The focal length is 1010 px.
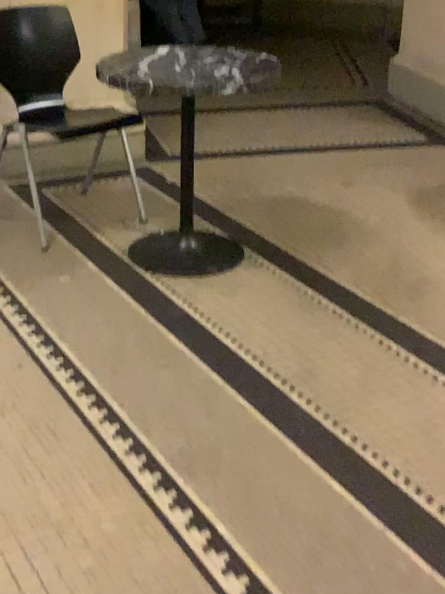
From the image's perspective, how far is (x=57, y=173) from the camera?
14.8 ft

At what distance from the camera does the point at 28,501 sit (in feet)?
7.66

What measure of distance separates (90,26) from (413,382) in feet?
7.84

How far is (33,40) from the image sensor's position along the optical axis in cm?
394

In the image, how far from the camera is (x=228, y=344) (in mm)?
3074

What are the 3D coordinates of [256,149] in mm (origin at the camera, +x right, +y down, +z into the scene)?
(163, -697, 4772)

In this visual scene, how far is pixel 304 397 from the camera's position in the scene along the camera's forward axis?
111 inches

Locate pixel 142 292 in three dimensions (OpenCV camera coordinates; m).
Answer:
(-0.27, -0.02, 3.38)

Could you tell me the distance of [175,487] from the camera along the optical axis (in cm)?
240

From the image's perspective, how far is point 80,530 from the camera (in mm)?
2249

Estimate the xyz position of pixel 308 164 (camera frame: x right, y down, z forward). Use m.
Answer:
(0.40, -0.61, 4.65)

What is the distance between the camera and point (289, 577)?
2.13m

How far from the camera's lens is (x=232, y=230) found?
12.8ft
